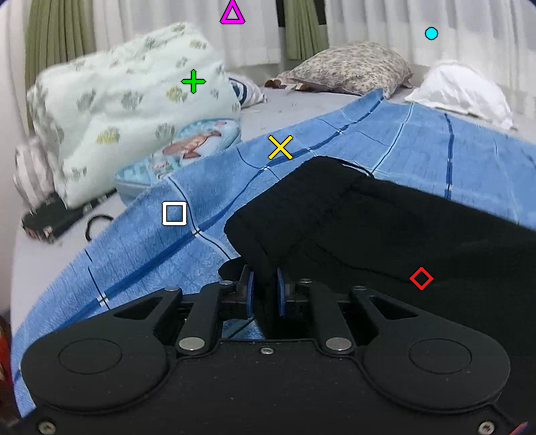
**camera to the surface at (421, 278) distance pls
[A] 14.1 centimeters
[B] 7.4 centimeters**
[A]

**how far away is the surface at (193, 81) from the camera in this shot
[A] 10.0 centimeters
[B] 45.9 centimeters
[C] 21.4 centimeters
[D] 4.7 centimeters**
[B]

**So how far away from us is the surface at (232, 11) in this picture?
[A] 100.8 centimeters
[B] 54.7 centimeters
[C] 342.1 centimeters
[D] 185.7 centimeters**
[A]

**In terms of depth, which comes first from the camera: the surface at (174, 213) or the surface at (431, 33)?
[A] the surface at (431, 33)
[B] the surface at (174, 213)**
[B]

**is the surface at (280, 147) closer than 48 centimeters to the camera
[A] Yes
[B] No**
[A]

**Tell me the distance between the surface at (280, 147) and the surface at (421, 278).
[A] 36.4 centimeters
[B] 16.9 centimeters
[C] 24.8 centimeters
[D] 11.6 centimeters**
[C]

